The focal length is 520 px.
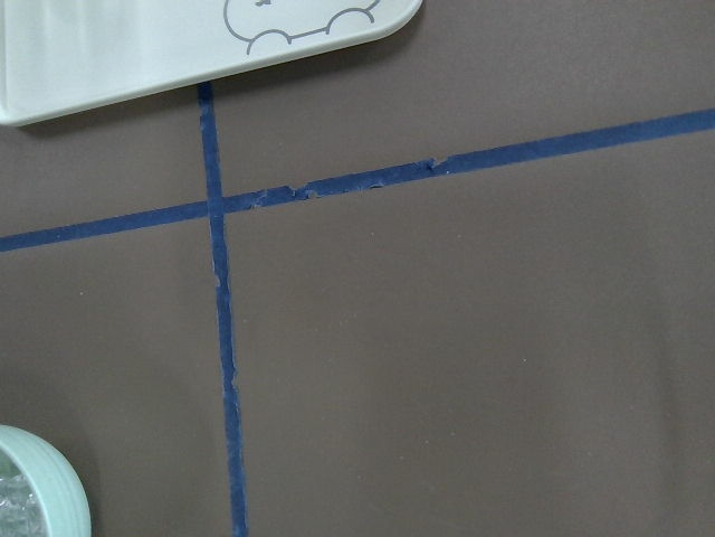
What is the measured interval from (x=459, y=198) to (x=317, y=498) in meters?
0.180

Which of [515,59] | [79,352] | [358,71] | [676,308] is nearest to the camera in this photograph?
[676,308]

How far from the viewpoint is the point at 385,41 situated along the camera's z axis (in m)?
0.293

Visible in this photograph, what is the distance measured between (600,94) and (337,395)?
0.686 ft

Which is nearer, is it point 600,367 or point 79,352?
point 600,367

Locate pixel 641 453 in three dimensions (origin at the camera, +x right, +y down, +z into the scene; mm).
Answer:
(135, 89, 246)

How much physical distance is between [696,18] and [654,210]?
9.8 cm

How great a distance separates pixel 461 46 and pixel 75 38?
25.6 centimetres

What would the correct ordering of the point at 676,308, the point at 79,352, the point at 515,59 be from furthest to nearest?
the point at 79,352 → the point at 515,59 → the point at 676,308

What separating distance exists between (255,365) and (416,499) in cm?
11.4

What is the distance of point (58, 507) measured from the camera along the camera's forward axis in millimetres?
270

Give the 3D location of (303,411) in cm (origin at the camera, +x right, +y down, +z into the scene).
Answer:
(-3.1, 8.1, 28.9)

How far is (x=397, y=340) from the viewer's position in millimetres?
279

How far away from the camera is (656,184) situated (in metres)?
0.254

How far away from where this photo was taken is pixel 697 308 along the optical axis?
0.804 feet

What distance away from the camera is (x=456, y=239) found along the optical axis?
27.5 cm

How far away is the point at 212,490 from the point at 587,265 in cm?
24.1

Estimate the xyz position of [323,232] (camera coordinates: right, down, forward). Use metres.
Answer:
(-0.020, -0.020, 0.294)

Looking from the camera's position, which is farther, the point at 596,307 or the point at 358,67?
the point at 358,67

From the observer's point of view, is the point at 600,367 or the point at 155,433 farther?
the point at 155,433

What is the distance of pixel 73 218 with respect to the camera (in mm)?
336

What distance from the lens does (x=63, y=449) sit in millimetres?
326

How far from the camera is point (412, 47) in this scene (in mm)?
289
